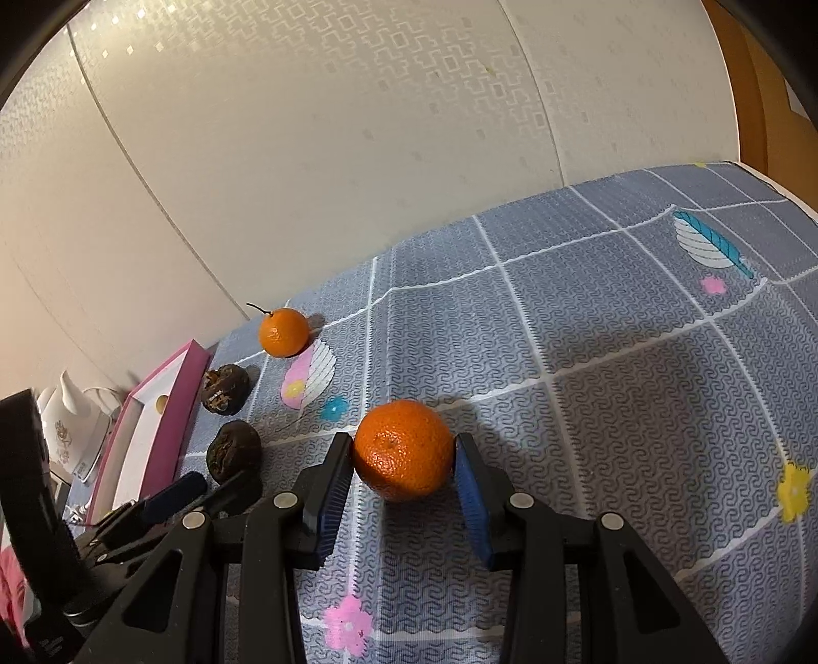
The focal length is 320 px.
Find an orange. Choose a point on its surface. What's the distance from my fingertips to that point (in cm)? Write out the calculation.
Where the fingertips would meet: at (405, 442), depth: about 12.9 cm
Orange: at (402, 446), depth: about 10.3 cm
Forward = object depth - fingertip depth = 10.3 - 12.9 = -2.6 cm
Right of the fingertips: about -0.1 cm
Down from the fingertips: about -0.6 cm
Distance = sqrt(forward^2 + right^2 + down^2) = sqrt((-2.6)^2 + (-0.1)^2 + (-0.6)^2) = 2.7 cm
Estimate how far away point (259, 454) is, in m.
0.18
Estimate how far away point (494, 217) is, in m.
0.26
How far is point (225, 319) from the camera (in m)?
0.35
